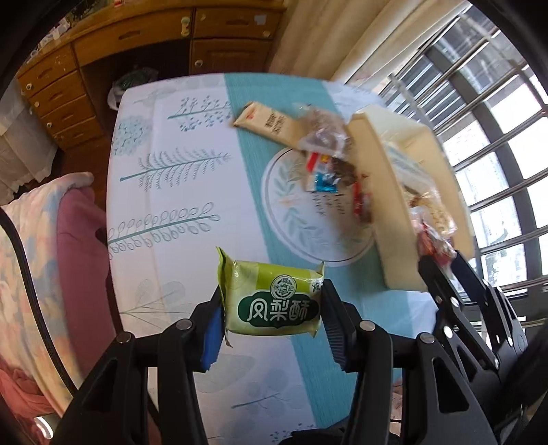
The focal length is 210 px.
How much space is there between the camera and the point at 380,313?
0.955 feet

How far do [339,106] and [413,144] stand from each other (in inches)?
8.18

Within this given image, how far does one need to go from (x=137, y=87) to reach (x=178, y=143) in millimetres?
195

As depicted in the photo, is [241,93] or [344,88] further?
[344,88]

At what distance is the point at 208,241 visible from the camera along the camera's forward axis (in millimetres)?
249

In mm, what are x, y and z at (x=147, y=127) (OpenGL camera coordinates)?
(-199, 166, -260)

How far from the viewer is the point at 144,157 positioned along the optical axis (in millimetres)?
249

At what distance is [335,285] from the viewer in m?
0.281

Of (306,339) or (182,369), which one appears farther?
(306,339)

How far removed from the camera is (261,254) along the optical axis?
0.264 meters

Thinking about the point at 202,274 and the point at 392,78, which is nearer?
the point at 202,274

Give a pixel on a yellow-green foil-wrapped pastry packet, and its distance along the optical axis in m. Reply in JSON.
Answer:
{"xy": [272, 303], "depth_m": 0.100}

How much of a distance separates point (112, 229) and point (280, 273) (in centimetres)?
24.0

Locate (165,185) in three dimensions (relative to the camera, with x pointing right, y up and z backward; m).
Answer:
(-0.143, 0.063, -0.250)

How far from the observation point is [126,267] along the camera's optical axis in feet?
0.692

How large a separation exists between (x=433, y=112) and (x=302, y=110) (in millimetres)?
1218

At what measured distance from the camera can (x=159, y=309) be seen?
211 millimetres

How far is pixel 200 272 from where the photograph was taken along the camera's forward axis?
23.7 centimetres

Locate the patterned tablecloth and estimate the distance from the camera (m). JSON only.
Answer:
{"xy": [178, 192], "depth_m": 0.253}
